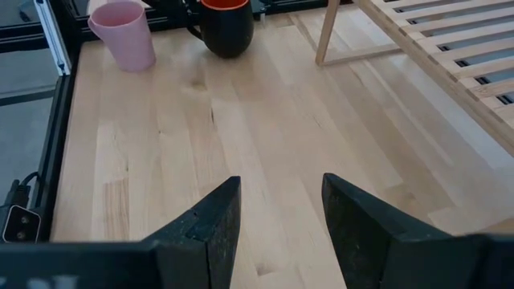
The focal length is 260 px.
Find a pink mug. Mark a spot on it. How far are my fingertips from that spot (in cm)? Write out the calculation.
Where the fingertips would meet: pixel (281, 188), depth: about 10.9 cm
Pink mug: pixel (127, 27), depth: about 43.7 cm
Forward = object depth - fingertip depth = 43.7 - 10.9 = 32.8 cm
Right of the fingertips: about -22.8 cm
Down from the fingertips: about -21.5 cm
Distance = sqrt(forward^2 + right^2 + down^2) = sqrt(32.8^2 + (-22.8)^2 + (-21.5)^2) = 45.4 cm
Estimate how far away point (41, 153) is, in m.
0.391
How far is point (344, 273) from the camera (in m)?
0.086
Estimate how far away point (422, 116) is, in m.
0.446
